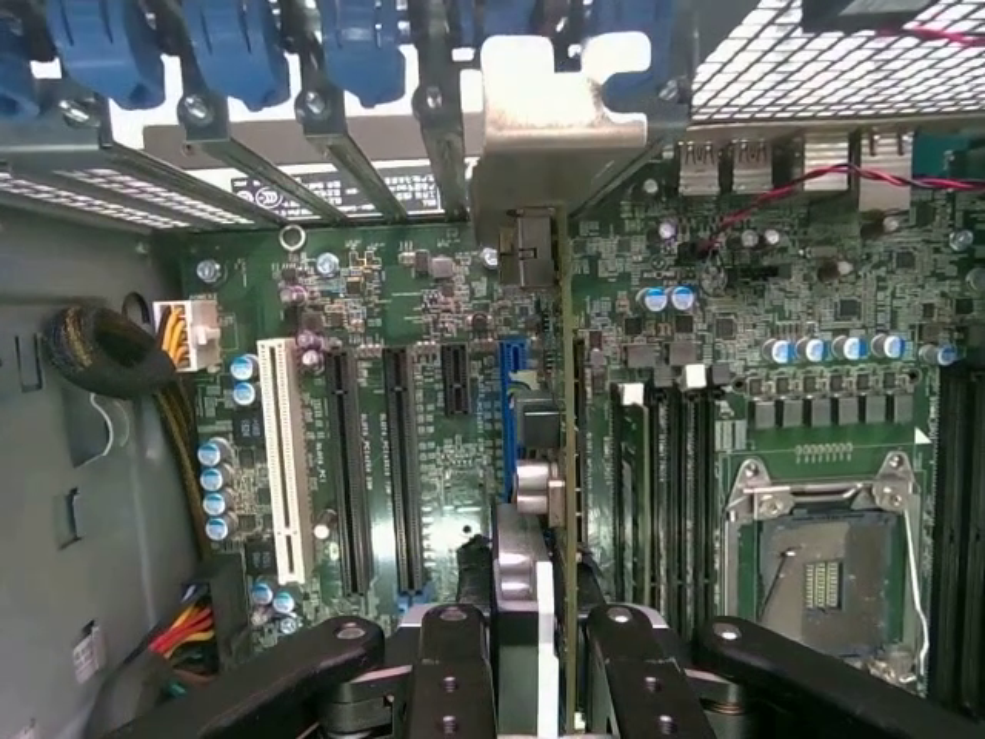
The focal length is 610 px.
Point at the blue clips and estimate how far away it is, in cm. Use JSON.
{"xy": [233, 53], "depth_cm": 9.0}
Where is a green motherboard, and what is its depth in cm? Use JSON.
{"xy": [448, 308], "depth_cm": 21.6}
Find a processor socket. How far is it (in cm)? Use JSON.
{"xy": [816, 562], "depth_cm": 22.9}
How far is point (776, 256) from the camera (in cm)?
21.7
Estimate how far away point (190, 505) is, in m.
0.219
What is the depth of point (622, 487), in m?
0.222
